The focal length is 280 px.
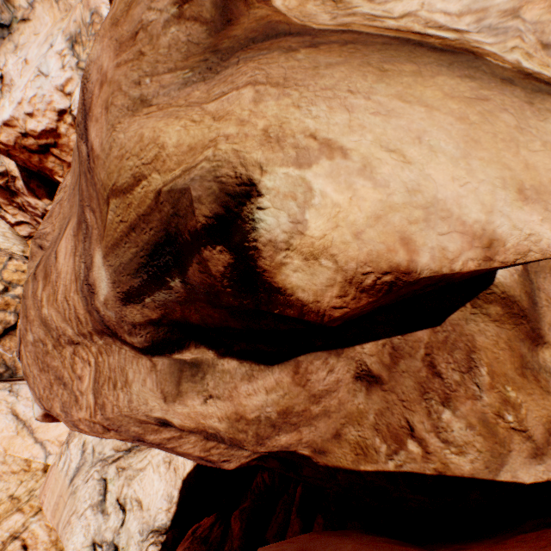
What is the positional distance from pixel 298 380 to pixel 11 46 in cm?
3604

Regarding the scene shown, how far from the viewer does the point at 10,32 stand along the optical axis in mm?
23234

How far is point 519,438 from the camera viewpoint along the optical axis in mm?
3686

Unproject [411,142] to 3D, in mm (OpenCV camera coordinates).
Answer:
(1159, -1130, 2340)

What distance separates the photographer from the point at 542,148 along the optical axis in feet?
7.47

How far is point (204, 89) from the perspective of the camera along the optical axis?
350 cm

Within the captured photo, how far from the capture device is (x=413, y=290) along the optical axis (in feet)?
8.39

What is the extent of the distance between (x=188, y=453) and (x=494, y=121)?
8723 mm

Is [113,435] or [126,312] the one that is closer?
[126,312]

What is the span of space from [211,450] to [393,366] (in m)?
5.35

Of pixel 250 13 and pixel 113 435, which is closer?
pixel 250 13

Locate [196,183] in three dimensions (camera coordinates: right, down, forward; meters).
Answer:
(-0.69, -0.80, 2.40)

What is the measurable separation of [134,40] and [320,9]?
2.92m

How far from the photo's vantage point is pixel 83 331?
579 cm

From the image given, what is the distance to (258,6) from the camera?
394cm

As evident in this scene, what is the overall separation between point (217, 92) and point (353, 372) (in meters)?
4.52

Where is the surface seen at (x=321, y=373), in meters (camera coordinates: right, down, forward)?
(0.76, 1.62, 4.55)

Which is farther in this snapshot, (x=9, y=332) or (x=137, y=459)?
(x=9, y=332)

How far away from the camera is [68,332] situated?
19.7 feet

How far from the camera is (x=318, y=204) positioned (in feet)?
7.43

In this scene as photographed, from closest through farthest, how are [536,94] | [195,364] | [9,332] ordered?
[536,94] < [195,364] < [9,332]

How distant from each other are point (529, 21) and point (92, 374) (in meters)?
8.92

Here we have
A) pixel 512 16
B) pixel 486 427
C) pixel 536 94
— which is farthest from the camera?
pixel 486 427
